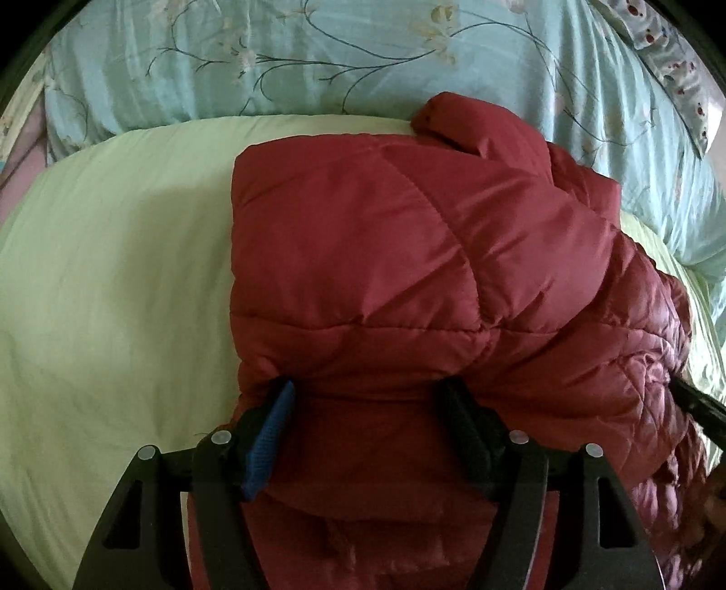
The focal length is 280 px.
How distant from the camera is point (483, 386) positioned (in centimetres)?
11.8

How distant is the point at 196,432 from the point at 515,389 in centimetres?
16.3

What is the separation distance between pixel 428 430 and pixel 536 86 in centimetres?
32.6

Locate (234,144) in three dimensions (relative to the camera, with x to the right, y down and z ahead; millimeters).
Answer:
(-148, -177, 261)

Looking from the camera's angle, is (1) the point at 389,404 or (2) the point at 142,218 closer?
(1) the point at 389,404

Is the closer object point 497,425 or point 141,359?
point 497,425

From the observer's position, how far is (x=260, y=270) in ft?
0.35

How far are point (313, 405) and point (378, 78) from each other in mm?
279

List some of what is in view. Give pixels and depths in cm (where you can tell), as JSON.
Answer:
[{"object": "pale green sheet", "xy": [114, 282]}, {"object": "light blue floral quilt", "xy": [363, 59], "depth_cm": 19.4}, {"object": "dark red quilted puffer jacket", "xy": [386, 254], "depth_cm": 10.6}]

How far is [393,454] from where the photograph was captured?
0.315 ft

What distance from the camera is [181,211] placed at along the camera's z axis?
0.650 ft

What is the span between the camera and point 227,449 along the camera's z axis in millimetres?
65

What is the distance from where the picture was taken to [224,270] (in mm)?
175

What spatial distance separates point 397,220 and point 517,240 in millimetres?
55

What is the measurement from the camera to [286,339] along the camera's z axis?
0.11 metres

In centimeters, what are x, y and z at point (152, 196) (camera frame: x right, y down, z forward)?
(-20.8, -10.2, 20.3)

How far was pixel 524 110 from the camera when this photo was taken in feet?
0.70

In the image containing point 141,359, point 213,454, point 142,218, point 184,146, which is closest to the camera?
point 213,454
